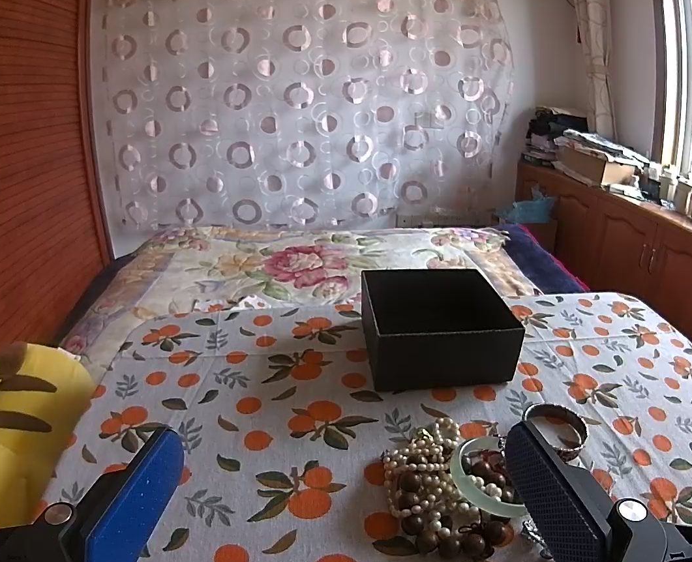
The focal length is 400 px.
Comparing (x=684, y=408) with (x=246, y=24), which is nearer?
(x=684, y=408)

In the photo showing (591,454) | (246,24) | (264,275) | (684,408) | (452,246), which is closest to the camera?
(591,454)

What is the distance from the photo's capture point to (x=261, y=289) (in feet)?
3.646

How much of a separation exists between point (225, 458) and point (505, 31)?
248.3 centimetres

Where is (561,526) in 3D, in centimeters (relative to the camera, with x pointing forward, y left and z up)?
(6.6, -4.7, -5.2)

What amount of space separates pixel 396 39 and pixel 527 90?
0.834m

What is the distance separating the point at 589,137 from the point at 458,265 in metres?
1.139

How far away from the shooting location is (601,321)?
1.412 ft

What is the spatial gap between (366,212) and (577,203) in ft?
3.805

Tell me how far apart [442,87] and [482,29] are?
0.461 metres

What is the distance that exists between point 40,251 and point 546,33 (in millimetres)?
2679

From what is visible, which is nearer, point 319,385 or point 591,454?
point 591,454

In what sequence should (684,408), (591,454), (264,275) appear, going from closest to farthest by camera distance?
(591,454) < (684,408) < (264,275)

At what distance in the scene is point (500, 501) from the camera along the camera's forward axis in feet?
0.645

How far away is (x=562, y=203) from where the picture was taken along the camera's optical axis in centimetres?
184.0

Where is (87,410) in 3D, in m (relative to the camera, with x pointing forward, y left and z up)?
(0.293, 0.234, -0.111)

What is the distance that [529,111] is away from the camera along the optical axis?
2086 millimetres

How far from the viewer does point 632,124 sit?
5.413 feet

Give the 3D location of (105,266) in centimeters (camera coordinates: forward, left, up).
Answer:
(121.7, 83.1, 6.6)

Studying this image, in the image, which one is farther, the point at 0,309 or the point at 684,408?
the point at 0,309

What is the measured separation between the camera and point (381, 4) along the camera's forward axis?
1.777 m

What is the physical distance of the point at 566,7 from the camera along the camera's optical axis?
5.889 ft

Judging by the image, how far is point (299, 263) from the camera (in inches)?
49.97
